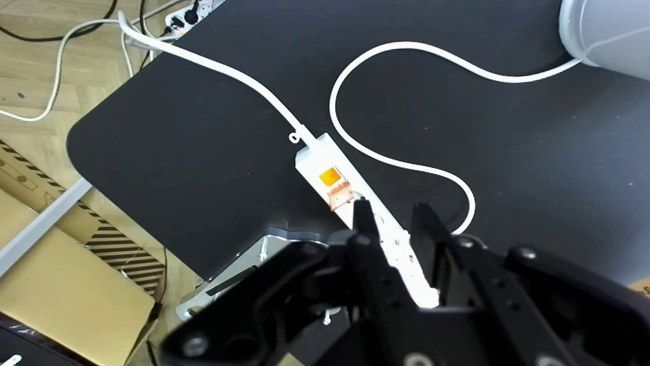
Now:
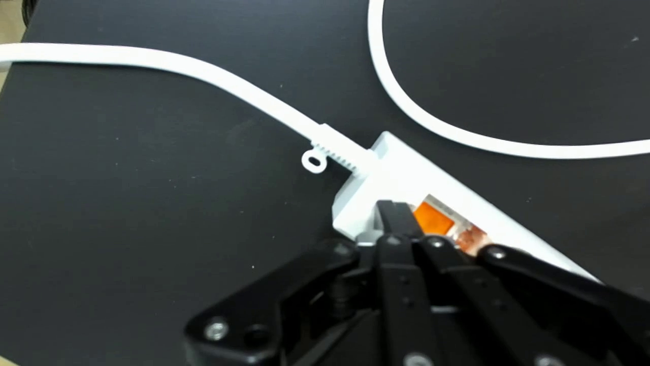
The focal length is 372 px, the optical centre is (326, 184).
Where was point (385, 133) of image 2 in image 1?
[325, 133]
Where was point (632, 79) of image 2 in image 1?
[422, 140]
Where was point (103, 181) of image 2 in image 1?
[186, 116]
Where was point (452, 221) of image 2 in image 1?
[340, 177]
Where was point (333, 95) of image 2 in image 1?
[308, 111]
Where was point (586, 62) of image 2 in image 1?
[407, 129]
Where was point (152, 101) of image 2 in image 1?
[225, 89]
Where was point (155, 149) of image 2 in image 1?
[218, 109]
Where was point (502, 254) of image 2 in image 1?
on the gripper
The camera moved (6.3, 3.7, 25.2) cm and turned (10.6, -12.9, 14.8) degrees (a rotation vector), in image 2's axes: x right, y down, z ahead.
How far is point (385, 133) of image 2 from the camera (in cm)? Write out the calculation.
Match in image 1: (325, 133)
Lens distortion: small
Without the rotation = (325, 133) rotated by (-10.6, 12.9, -14.8) degrees = (405, 192)
Parallax in y = 192 - 133 = 59 px
Pixels from centre = 192 - 184 = 8 px
Depth = (focal length · move down - pixels from centre · move ahead) / parallax = (372 · 3.7 - 8 · 25.2) / 59 = (1376.4 - 201.6) / 59 = 1174.8 / 59 = 19.9 cm
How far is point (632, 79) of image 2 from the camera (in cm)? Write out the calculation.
Match in image 1: (422, 140)
Lens distortion: small
Without the rotation = (422, 140) rotated by (-10.6, 12.9, -14.8) degrees = (509, 172)
Parallax in x = 509 - 632 = -123 px
Pixels from centre = 509 - 326 = 183 px
Depth = (focal length · move right - pixels from centre · move ahead) / parallax = (372 · 6.3 - 183 · 25.2) / (-123) = (2343.6 - 4611.6) / (-123) = -2268 / (-123) = 18.4 cm
